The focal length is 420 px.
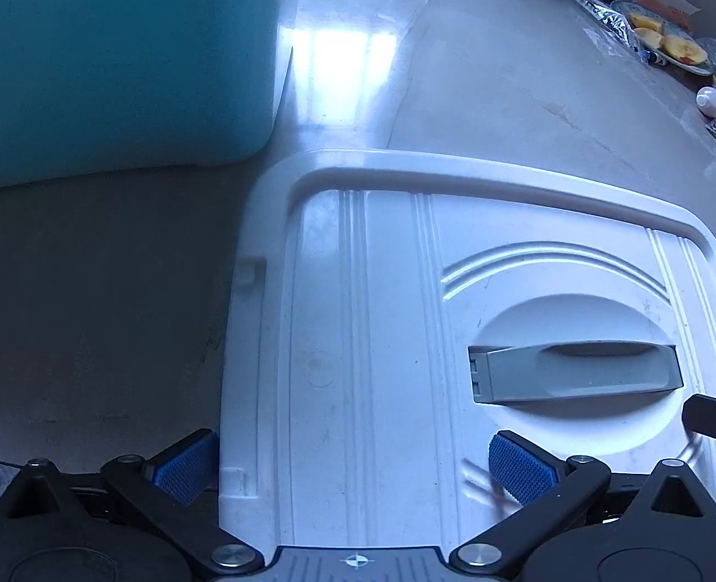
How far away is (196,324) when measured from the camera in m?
0.161

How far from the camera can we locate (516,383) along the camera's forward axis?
0.475ft

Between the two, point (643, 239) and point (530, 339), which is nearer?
point (530, 339)

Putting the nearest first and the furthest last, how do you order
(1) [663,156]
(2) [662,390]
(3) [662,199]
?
(2) [662,390]
(3) [662,199]
(1) [663,156]

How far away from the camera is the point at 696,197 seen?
0.266m

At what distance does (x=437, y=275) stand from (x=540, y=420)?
69 millimetres

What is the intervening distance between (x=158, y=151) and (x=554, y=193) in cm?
19.8

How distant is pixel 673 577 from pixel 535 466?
6.1cm

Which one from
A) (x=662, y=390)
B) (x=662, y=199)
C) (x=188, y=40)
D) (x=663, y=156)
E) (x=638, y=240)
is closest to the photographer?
(x=188, y=40)

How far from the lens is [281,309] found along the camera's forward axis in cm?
14.8

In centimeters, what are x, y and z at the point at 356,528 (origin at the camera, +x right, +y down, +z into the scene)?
(-0.1, 7.4, 11.6)

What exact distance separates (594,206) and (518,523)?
183 millimetres

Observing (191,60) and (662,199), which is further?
(662,199)

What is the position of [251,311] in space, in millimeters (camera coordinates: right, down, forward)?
(-38, 7, 145)

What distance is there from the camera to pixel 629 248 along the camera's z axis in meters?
0.194

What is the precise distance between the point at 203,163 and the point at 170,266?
6.1cm

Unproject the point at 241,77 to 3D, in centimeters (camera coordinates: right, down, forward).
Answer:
(-5.0, -9.4, 16.1)

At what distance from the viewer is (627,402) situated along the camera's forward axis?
14.9cm

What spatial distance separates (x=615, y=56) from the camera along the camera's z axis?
384 mm

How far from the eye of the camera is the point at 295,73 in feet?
0.825

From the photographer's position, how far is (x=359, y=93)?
0.806 feet

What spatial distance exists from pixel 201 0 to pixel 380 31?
224 millimetres

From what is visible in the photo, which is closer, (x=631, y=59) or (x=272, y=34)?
(x=272, y=34)
